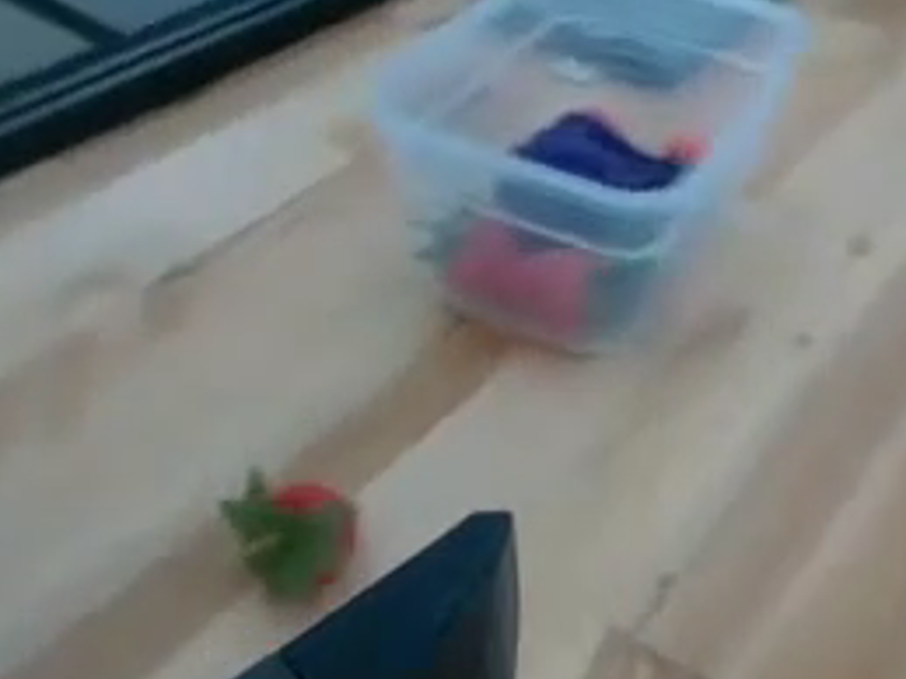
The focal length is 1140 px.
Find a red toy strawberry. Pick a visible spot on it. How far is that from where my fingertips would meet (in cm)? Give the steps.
Where the fingertips would meet: pixel (717, 556), depth ≈ 11.0 cm
Red toy strawberry: pixel (295, 523), depth ≈ 32.4 cm
Forward = object depth - fingertip depth = 32.4 - 11.0 = 21.4 cm
Right of the fingertips ≈ -10.1 cm
Down from the fingertips ≈ 2.8 cm
Total distance = sqrt(forward^2 + right^2 + down^2) = sqrt(21.4^2 + (-10.1)^2 + 2.8^2) = 23.8 cm
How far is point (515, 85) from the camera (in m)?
0.570
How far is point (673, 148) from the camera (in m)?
0.492
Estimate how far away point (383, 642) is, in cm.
7.6
